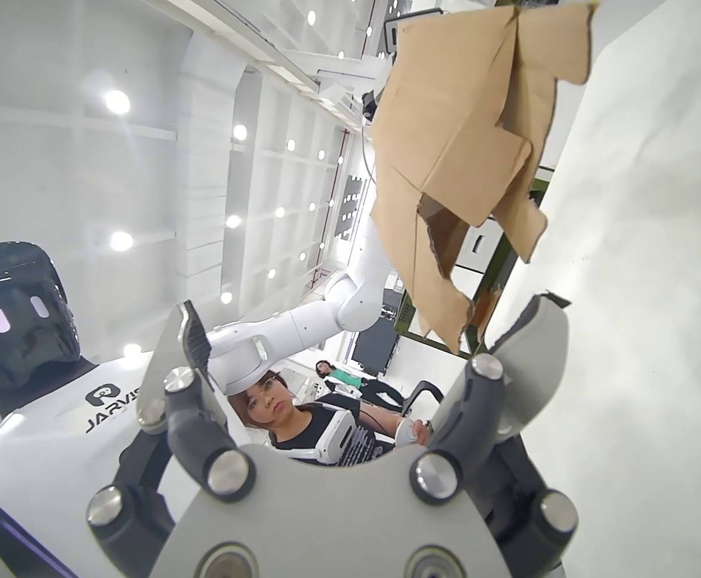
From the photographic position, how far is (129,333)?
402.2cm

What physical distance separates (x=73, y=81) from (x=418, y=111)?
442.7 centimetres

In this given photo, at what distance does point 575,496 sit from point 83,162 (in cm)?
465.7

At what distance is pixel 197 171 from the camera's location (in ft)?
13.609

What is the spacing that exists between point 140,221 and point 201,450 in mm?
4842

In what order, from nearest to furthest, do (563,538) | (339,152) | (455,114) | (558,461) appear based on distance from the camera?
(563,538) < (455,114) < (558,461) < (339,152)

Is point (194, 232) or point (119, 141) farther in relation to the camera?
point (194, 232)

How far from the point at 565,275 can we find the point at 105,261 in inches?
188.84

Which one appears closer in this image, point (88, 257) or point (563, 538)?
point (563, 538)

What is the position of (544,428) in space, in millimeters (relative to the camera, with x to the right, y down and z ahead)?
(247, 180, 348)

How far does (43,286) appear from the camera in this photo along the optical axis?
1.258 ft

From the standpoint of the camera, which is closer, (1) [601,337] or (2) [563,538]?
(2) [563,538]

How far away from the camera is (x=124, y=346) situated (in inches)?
156.99

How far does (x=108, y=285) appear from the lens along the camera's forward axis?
360.5cm

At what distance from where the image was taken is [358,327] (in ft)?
2.000

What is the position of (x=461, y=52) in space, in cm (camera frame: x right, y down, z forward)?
(5.9, -12.5, 13.9)

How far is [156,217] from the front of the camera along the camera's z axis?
391.6 centimetres

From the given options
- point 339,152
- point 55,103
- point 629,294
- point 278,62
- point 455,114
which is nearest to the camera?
point 455,114

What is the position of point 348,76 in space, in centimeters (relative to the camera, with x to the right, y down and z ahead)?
(-7.1, -402.6, 504.3)

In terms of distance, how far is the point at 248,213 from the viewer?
515.9 centimetres

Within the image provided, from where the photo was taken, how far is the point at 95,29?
2.539 m

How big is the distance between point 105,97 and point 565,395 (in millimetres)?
4713

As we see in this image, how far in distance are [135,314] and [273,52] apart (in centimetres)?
453.5
